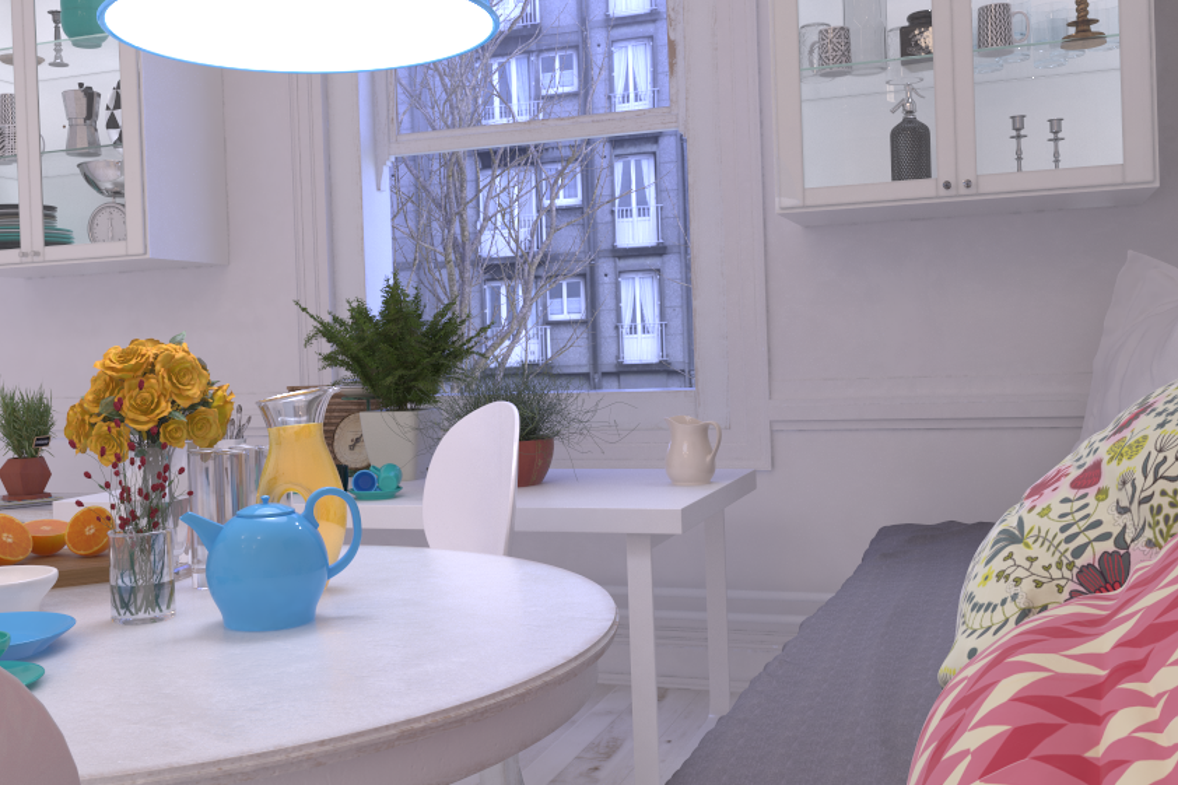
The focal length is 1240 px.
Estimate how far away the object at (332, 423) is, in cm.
345.2
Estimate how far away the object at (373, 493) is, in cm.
273.8
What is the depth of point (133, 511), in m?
1.411
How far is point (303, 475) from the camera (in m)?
1.577
